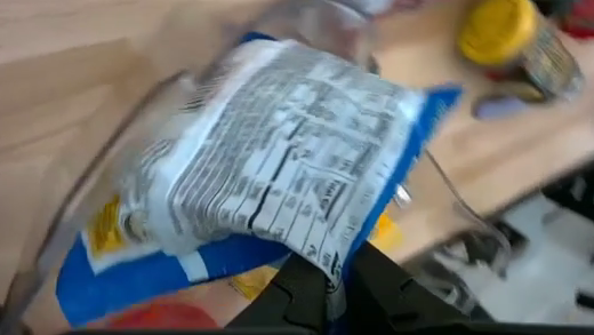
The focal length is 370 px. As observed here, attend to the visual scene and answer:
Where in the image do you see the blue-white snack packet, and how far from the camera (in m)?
(266, 192), 0.088 m

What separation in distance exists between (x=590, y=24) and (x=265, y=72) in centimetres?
35.4

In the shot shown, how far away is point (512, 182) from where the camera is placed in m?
0.450

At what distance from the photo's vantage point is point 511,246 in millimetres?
419

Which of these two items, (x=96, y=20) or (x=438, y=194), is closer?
(x=96, y=20)

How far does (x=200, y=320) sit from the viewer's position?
277mm

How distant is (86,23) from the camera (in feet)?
0.552

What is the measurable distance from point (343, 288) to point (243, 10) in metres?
0.167

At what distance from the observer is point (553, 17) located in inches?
11.03

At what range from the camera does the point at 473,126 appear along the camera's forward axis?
0.356m

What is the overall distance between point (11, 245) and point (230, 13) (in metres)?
0.172

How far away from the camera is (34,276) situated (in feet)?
0.687

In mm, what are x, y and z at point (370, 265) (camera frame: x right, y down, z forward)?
(16, 22, 82)

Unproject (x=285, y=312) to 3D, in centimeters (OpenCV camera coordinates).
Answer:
(-0.2, 2.5, 6.2)

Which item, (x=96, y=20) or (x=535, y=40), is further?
(x=535, y=40)

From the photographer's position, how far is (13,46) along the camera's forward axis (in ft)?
0.521

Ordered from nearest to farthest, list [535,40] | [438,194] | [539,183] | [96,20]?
[96,20] → [535,40] → [438,194] → [539,183]

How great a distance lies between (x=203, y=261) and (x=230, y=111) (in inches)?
1.60
